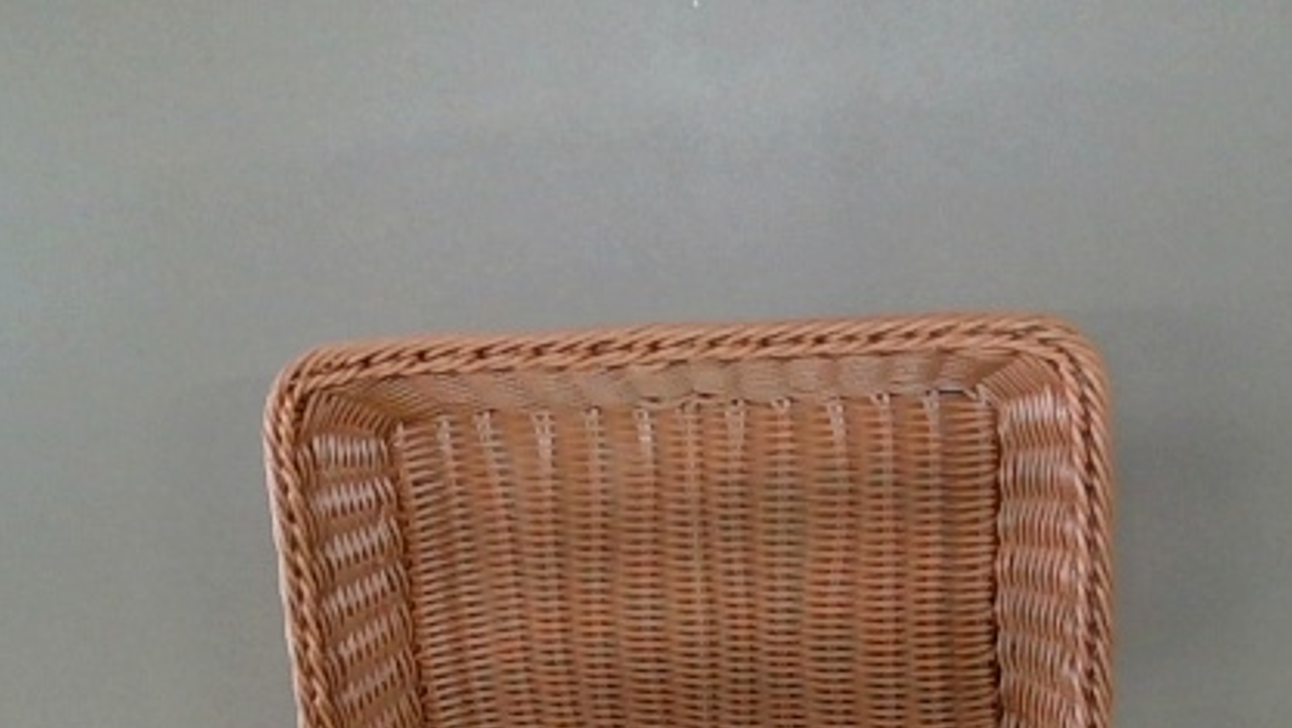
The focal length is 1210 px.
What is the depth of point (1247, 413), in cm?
52.1
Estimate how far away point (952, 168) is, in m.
0.51
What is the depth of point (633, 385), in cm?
51.0
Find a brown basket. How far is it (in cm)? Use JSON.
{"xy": [670, 608], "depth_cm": 55.5}
